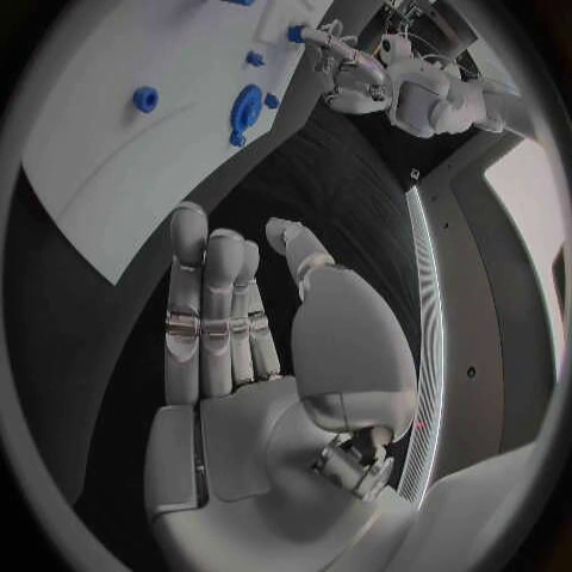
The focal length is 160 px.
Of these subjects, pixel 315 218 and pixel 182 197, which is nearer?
pixel 182 197

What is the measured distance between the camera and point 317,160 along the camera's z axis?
1.14 meters

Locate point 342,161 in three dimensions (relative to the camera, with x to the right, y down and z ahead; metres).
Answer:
(0.591, -0.945, 1.286)

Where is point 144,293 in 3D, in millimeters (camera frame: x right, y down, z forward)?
(-220, 12, 204)

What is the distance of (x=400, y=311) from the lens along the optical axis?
111.4 centimetres

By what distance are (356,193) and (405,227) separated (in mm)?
874

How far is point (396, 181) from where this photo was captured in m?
1.79

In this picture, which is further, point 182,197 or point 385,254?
point 385,254

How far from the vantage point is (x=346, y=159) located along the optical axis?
1331mm

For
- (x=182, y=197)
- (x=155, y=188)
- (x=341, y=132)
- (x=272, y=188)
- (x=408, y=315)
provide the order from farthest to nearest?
(x=341, y=132) > (x=408, y=315) > (x=272, y=188) > (x=182, y=197) > (x=155, y=188)

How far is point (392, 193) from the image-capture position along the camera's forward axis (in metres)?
1.58

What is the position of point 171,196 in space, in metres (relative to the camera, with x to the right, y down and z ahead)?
(-0.132, -0.086, 0.154)

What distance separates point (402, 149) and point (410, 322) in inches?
76.98

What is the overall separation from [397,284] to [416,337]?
19.16 inches

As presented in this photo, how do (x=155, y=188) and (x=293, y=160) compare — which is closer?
(x=155, y=188)

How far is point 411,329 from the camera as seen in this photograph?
3.734ft

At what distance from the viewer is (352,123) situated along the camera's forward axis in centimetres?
174.5

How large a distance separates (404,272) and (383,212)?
0.52 metres

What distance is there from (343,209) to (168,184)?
1.19 metres

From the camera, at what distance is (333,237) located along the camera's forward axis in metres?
0.98

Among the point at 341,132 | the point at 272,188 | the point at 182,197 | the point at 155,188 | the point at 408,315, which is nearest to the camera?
the point at 155,188

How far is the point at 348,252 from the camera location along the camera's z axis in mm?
1007

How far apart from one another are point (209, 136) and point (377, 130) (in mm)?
2665
